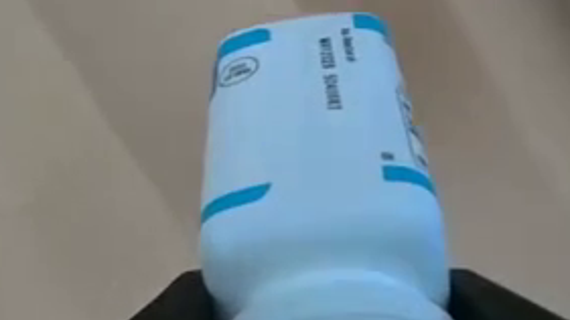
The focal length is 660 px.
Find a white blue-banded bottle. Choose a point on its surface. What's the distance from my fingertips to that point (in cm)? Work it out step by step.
Where the fingertips would meet: at (326, 308), depth ≈ 10.9 cm
White blue-banded bottle: at (319, 156), depth ≈ 9.9 cm
Forward = object depth - fingertip depth = 9.9 - 10.9 = -1.0 cm
Right of the fingertips ≈ -0.2 cm
Down from the fingertips ≈ -2.4 cm
Distance = sqrt(forward^2 + right^2 + down^2) = sqrt((-1.0)^2 + (-0.2)^2 + (-2.4)^2) = 2.6 cm
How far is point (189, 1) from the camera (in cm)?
26.3
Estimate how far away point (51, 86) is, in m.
0.28
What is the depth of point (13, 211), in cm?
29.7
